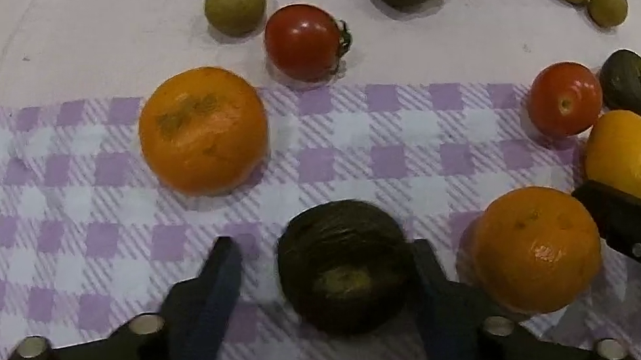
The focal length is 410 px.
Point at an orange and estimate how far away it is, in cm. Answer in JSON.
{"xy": [204, 122], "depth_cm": 11.5}
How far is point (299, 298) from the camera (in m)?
0.106
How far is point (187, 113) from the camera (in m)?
0.116
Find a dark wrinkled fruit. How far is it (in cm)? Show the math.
Position in the image: (346, 267)
Edge pixels: (280, 283), (410, 253)
Size in pixels = sqrt((410 - 280)^2 + (283 - 253)^2) = 133 px
Actual size: about 3.7 cm
Distance = focal length * actual size / size in pixels = 410 * 3.7 / 133 = 11.4 cm
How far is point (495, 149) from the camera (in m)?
0.146
